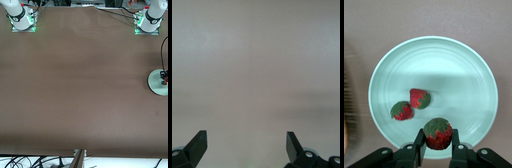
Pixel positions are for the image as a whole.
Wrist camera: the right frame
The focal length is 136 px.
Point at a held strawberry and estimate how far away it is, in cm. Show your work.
Location: (437, 133)
Opposite edges: (435, 118), (442, 149)
Apparent span = √((442 - 435)² + (149 - 118)²) = 32 px
Actual span ≈ 3.3 cm
Distance = focal length · actual span / apparent span = 136 · 3.3 / 32 = 14.0 cm
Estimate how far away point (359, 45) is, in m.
0.214
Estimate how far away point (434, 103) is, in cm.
23.2
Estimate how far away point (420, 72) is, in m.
0.220
